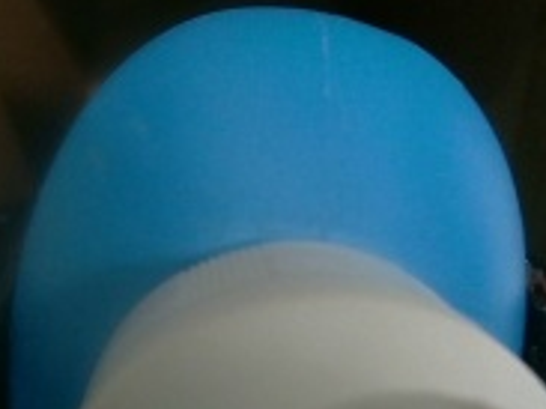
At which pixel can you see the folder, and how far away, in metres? I'd need a view that shows the folder, and this one doesn't.
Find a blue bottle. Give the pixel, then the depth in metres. <275, 189>, 0.070 meters
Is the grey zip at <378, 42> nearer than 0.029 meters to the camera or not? I can't answer that: there isn't a grey zip in the photo.
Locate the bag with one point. This photo doesn't show any bag.
